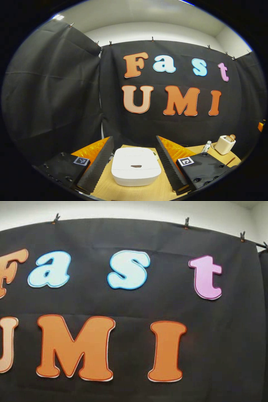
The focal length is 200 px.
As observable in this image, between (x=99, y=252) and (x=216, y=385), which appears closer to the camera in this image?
(x=216, y=385)

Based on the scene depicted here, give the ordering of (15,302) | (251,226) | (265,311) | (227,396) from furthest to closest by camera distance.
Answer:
(251,226), (265,311), (15,302), (227,396)

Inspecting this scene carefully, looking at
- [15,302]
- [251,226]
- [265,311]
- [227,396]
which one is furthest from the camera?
[251,226]

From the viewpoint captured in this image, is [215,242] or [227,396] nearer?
[227,396]

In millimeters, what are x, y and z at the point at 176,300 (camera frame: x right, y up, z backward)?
(195, 7, -911)

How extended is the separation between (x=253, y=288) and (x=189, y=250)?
440mm

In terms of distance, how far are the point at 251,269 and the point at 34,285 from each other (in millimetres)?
1198

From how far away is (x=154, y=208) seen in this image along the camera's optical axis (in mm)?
1359

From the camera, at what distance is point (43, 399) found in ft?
2.40

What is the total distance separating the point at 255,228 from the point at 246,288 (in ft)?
3.41

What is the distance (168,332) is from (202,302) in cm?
24.7

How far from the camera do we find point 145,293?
2.980ft

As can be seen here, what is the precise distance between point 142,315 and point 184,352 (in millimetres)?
263

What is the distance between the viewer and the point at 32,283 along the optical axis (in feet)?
2.95

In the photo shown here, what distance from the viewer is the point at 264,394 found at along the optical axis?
768 mm

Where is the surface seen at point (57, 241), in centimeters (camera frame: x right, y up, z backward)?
(-42.6, 39.5, -98.5)

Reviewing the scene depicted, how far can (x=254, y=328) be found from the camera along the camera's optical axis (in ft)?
3.00

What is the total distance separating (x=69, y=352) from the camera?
79.8cm

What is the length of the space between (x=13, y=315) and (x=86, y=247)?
0.51m

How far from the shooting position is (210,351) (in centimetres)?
84.4

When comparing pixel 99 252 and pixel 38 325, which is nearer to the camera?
pixel 38 325

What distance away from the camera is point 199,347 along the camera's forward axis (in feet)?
2.78

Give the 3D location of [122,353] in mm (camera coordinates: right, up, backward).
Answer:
(-53, -246, -815)
